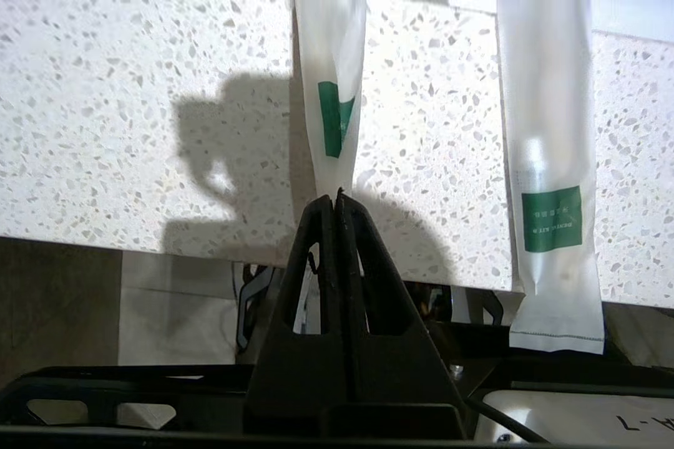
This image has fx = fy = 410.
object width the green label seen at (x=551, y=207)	2.5 centimetres.
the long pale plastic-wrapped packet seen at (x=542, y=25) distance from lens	17.2 centimetres.
